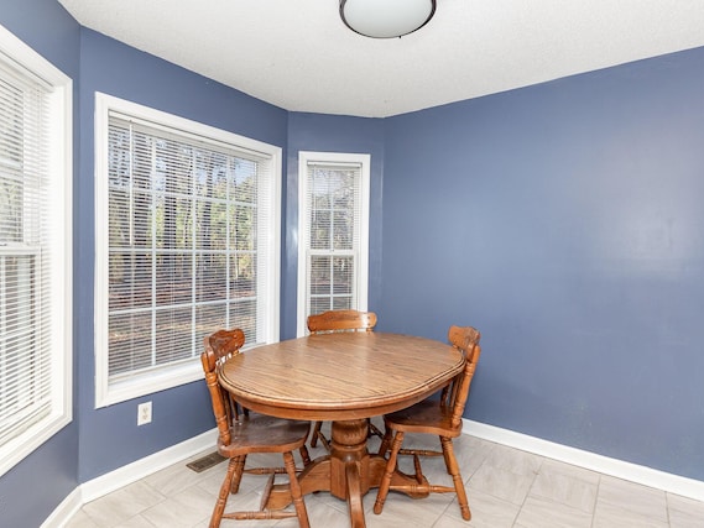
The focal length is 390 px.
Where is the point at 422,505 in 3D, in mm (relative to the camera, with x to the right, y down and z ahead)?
(370, 1269, 2023)

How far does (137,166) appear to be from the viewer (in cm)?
233

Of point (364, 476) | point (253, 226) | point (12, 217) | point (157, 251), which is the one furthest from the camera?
point (253, 226)

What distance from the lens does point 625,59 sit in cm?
230

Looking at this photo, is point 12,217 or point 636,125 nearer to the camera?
point 12,217

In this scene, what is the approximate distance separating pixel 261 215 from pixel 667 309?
111 inches

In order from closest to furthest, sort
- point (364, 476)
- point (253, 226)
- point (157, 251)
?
point (364, 476)
point (157, 251)
point (253, 226)

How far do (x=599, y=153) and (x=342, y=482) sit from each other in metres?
2.48

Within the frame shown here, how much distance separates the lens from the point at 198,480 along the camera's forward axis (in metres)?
2.26

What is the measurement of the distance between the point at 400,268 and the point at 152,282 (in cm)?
188

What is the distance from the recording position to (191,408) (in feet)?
8.41

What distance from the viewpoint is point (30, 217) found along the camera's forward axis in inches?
69.7

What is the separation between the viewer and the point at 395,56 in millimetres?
2300

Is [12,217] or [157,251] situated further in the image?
[157,251]

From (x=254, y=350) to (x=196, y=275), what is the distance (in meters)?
0.83

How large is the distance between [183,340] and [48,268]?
3.16 feet

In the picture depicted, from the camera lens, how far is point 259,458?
2.49m

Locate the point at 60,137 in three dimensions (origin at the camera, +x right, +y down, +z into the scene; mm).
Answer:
(-1421, -613, 1881)

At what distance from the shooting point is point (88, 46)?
6.71ft

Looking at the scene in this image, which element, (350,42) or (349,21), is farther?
(350,42)

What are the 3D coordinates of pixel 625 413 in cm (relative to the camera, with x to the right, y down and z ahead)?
(168, 92, 236)

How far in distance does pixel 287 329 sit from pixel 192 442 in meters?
1.08

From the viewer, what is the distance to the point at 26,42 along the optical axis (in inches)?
63.5
